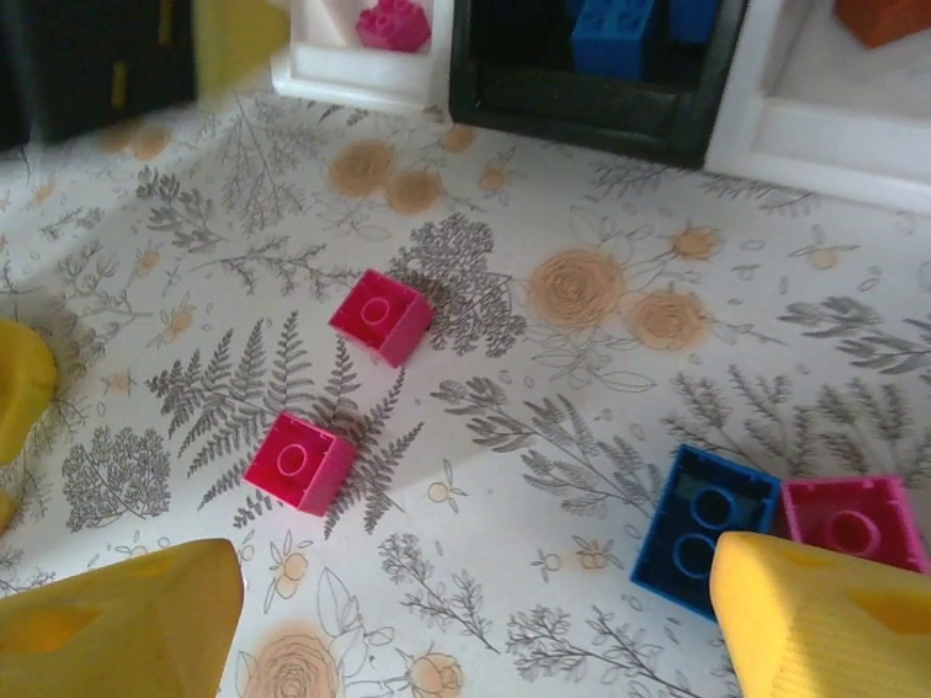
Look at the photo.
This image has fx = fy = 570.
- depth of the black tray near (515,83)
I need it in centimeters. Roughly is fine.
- 25 centimeters
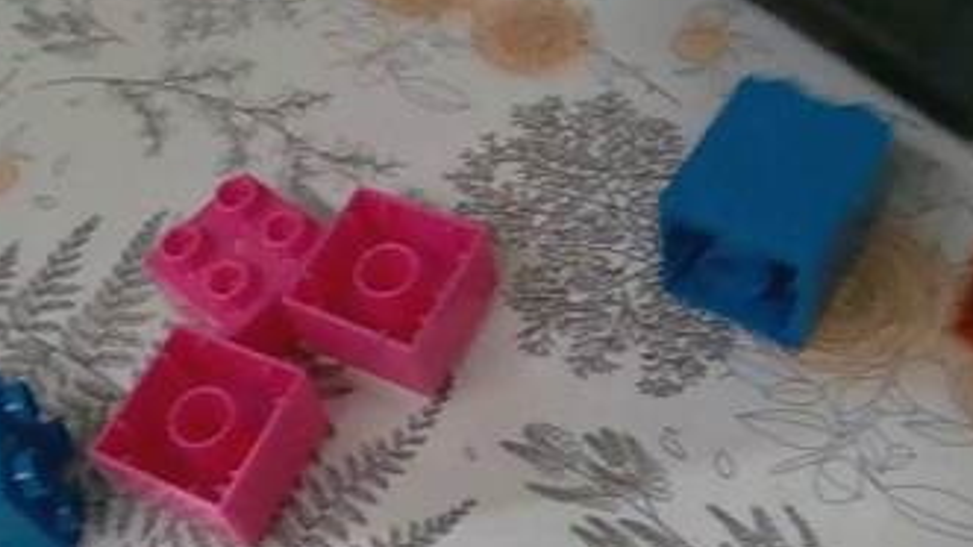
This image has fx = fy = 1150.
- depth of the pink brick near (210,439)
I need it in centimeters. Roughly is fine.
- 23 centimeters
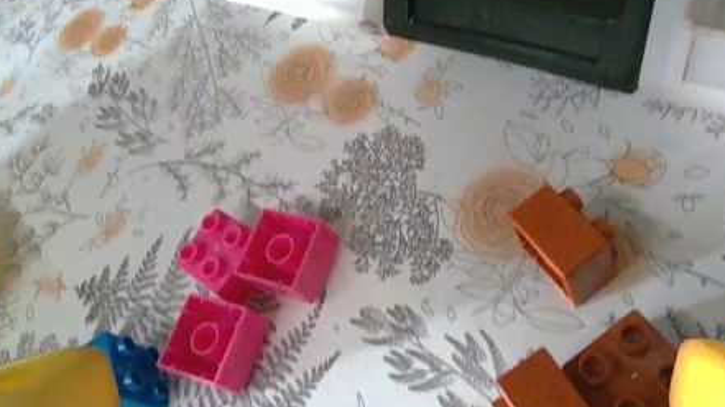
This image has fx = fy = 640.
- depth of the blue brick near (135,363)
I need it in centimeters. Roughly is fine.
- 27 centimeters
